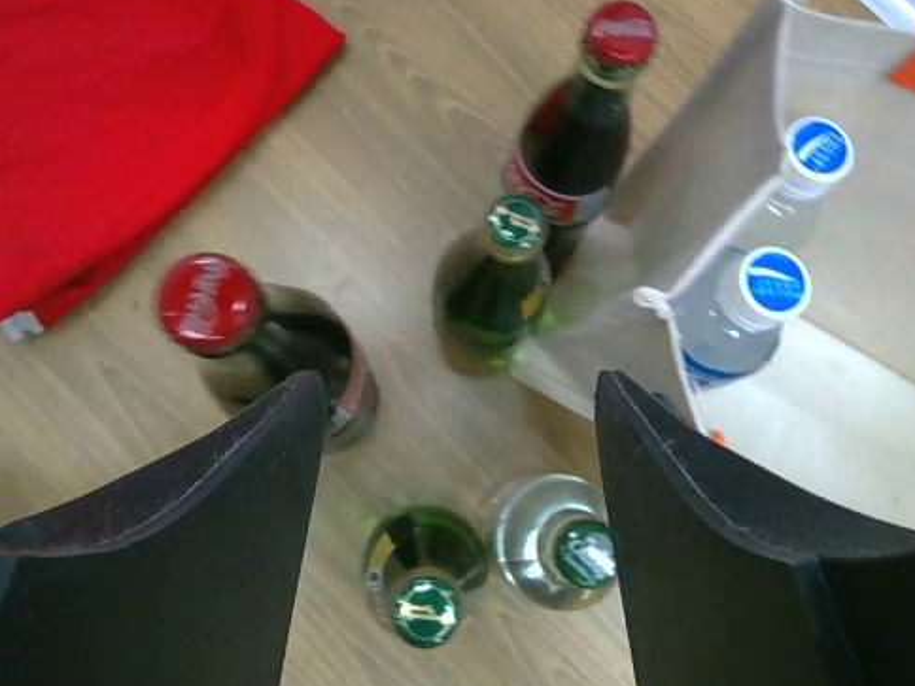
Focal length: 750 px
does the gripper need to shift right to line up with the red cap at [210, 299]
no

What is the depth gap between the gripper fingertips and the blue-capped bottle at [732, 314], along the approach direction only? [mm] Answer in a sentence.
The blue-capped bottle at [732, 314] lies ahead of the gripper tips, along the gripper axis, by 102 mm.

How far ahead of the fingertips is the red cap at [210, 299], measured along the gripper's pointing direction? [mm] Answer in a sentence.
The red cap at [210, 299] lies ahead of the gripper tips, along the gripper axis, by 43 mm.

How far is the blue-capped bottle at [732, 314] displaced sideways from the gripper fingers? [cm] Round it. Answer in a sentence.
For the fingers to line up with the blue-capped bottle at [732, 314], the hand should shift 11 cm right.

